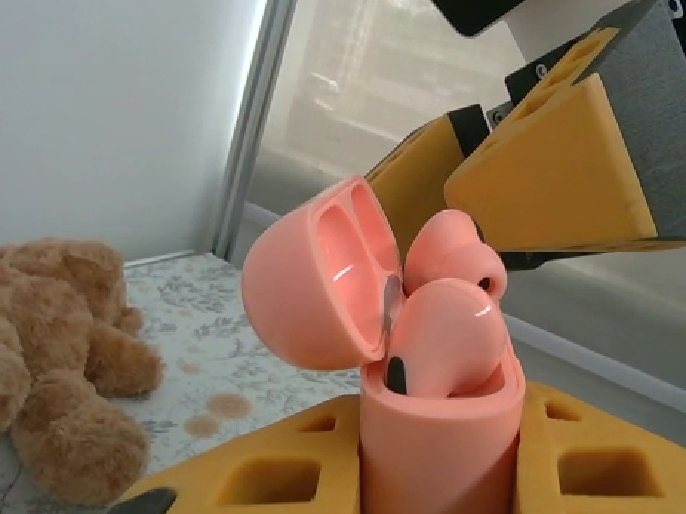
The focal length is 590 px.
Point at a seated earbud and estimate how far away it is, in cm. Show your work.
Location: (451, 336)
Opposite edges: (393, 329), (502, 351)
Size in the image = √((502 - 393)² + (351 - 329)²) = 111 px
Real size ≈ 1.4 cm
Depth = focal length × real size / size in the image = 590 × 1.4 / 111 = 7.4 cm
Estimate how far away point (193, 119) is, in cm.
82.6
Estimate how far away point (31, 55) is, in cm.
60.2
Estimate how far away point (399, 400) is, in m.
0.069
